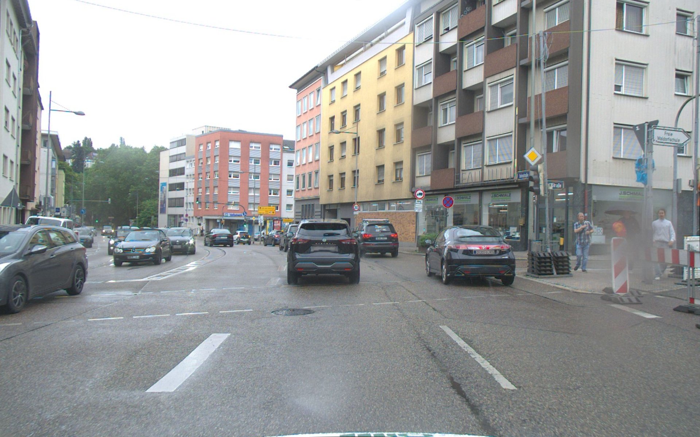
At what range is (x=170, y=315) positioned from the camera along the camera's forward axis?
9710 millimetres

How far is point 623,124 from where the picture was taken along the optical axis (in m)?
28.3

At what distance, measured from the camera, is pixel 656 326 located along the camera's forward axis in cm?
849

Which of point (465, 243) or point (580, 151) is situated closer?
point (465, 243)

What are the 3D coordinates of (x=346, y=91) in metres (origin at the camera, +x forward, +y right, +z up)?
(55.28, -0.84, 11.03)

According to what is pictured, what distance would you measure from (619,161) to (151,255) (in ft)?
70.7

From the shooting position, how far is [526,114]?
31.0 m

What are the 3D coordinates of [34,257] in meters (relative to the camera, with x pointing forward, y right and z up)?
(10.56, -5.77, -0.72)

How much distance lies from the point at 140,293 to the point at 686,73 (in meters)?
28.8

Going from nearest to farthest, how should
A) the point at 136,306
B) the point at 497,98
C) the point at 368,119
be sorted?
the point at 136,306
the point at 497,98
the point at 368,119

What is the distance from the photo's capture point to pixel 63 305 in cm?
1112

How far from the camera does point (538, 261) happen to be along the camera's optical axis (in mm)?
16340

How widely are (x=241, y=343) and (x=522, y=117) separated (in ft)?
86.5

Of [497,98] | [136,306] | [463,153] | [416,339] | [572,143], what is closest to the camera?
[416,339]

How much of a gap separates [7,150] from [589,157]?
35.4m

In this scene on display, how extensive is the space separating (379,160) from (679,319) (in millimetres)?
38718

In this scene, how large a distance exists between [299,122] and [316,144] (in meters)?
7.65

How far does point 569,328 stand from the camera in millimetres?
8492

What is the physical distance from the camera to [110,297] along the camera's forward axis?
12.3m

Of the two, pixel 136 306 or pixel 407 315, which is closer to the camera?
pixel 407 315

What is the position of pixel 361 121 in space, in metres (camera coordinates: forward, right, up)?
(51.08, 0.50, 7.70)

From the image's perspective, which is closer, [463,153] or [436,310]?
[436,310]

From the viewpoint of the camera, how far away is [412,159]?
4178 centimetres
